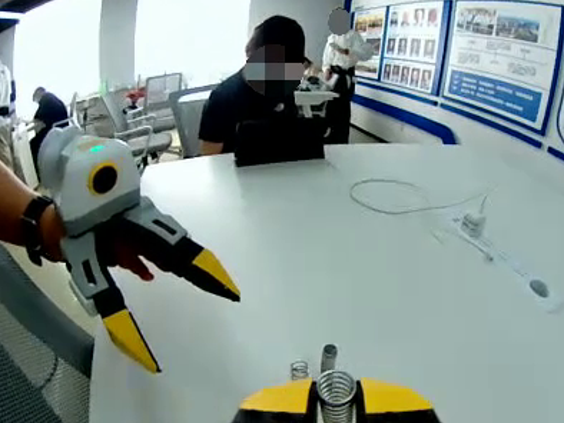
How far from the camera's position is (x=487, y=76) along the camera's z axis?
75.41 inches

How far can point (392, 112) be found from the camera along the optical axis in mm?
3376

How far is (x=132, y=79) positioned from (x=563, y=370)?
16.205 ft

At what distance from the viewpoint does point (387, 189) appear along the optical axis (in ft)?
2.016

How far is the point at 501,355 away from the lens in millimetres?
236

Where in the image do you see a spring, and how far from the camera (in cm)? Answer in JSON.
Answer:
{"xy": [332, 402], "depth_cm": 9.9}

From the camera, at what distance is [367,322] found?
0.992 feet

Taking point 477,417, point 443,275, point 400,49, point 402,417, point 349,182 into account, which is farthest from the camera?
point 400,49

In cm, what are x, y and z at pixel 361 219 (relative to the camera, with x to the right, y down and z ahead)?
(13.5, 1.3, 50.2)

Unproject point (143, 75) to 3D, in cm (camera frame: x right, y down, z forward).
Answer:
(-211.7, -202.4, 382.3)

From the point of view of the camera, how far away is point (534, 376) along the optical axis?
0.657ft

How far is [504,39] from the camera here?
5.327 ft

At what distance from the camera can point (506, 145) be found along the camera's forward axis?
1.881 m

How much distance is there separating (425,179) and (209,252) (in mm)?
606

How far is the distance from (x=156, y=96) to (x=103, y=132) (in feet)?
4.545

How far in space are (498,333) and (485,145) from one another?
244.7cm

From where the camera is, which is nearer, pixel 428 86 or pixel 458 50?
pixel 458 50

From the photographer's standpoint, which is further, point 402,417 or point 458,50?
point 458,50
